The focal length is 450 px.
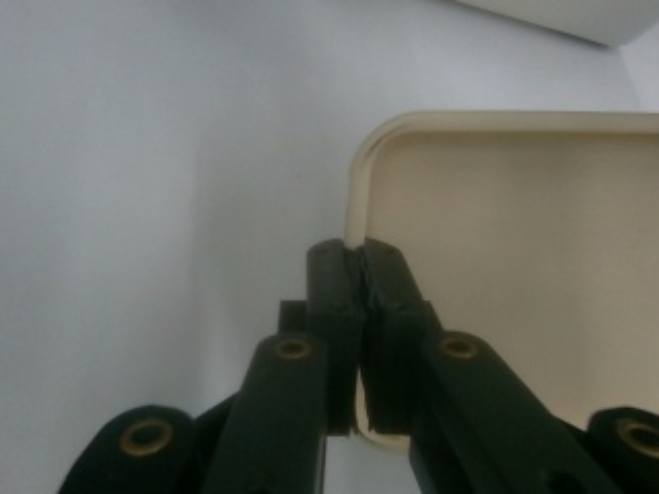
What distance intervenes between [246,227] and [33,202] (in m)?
0.075

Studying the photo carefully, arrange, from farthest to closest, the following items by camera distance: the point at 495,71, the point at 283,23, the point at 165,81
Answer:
the point at 495,71 → the point at 283,23 → the point at 165,81

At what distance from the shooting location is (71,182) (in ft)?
0.518

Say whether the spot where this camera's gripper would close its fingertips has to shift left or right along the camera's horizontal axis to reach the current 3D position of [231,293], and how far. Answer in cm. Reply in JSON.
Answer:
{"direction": "left", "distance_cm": 4.1}

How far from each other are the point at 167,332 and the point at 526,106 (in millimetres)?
233

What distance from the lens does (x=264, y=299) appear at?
0.558 feet

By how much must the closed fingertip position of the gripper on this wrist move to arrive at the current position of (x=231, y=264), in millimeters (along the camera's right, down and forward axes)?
(-41, 0, 58)

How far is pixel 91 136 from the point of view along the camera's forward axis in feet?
0.545

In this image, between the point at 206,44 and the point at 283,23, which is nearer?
the point at 206,44

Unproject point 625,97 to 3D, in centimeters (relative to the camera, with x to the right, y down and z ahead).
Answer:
(19.5, -9.9, 30.3)

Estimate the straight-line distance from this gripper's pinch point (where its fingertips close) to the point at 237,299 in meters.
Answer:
0.068

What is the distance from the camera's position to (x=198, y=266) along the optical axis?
165mm

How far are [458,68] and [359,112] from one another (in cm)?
7.6

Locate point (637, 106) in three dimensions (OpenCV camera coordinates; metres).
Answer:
(0.205, -0.094, 0.305)

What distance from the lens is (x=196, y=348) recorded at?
155 mm

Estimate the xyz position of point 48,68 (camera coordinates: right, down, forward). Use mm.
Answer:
(-109, -69, 168)

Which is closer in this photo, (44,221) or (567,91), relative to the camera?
(44,221)

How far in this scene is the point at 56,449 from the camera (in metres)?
0.131

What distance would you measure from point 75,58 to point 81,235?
0.076 metres

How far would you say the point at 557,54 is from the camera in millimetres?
291

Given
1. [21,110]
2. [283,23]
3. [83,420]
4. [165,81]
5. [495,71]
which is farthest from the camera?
[495,71]

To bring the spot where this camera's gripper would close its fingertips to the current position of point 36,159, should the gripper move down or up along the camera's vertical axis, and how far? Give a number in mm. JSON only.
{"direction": "up", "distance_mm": 38}

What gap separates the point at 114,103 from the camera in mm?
174

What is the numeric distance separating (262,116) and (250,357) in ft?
0.342

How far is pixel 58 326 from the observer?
0.141 m

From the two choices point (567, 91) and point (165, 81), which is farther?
point (567, 91)

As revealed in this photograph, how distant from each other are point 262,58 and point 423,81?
0.088 m
